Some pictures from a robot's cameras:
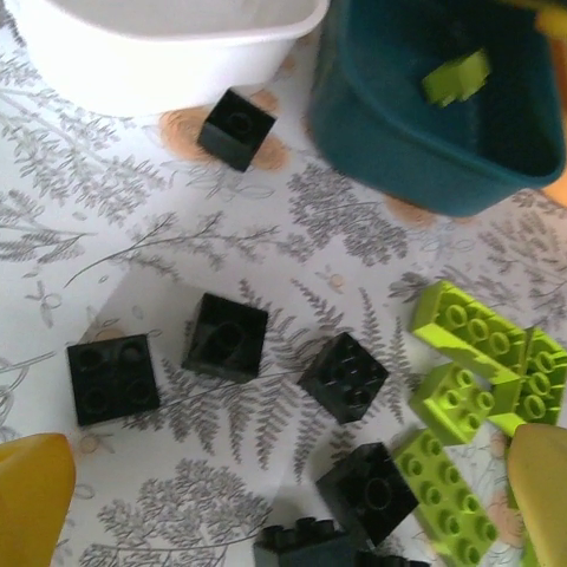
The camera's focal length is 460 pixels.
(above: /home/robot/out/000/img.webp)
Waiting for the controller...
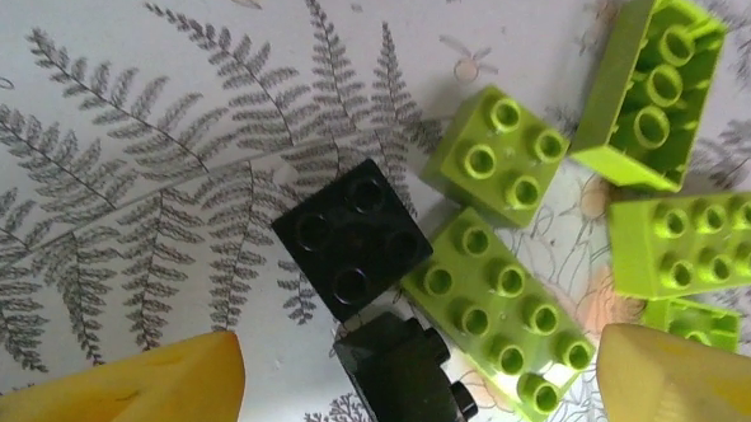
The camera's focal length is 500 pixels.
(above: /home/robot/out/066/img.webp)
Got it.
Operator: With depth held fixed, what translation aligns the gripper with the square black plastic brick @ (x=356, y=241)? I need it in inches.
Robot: Left 0.6 inches and up 0.0 inches
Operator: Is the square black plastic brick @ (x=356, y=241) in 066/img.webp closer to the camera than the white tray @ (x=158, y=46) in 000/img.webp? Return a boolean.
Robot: True
